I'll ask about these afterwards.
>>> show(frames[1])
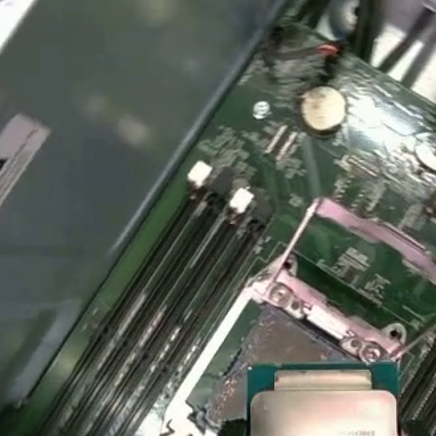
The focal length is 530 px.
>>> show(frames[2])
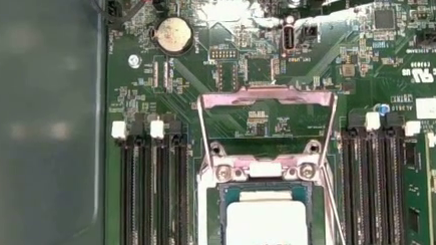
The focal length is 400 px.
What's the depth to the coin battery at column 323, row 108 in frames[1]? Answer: Approx. 0.230 metres
